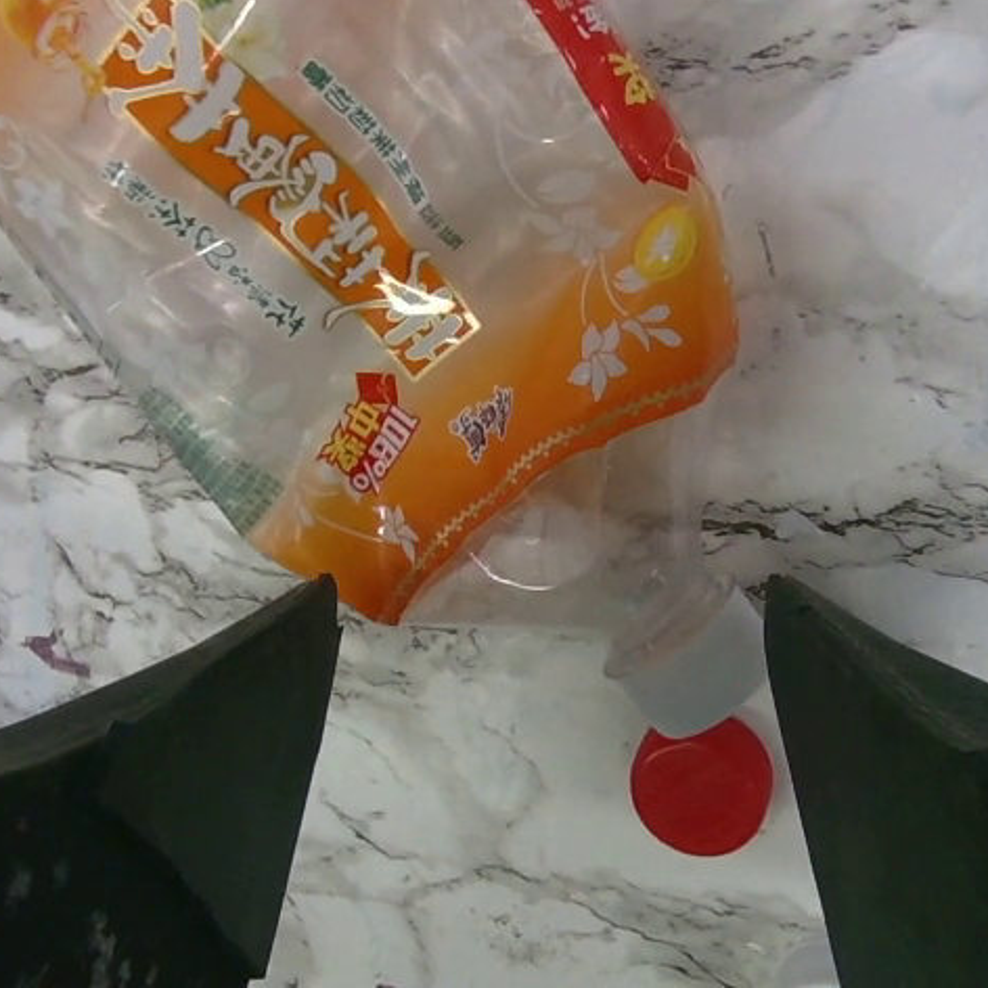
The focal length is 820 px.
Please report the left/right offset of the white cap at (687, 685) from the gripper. I'd say 0.025 m right.
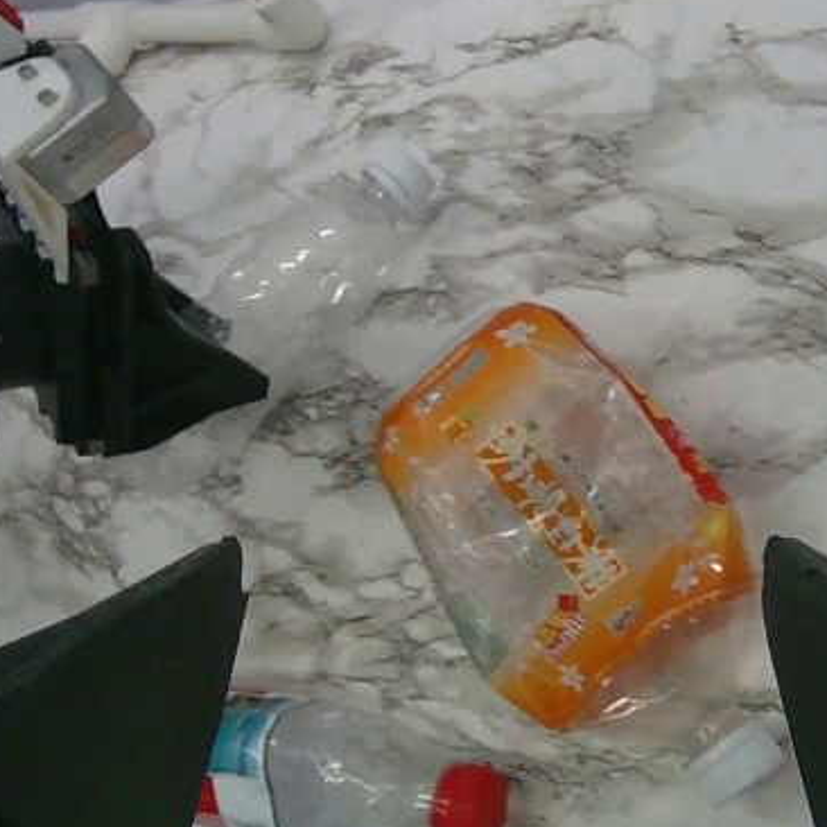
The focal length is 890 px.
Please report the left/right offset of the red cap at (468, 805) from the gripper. I'd say 0.018 m left.
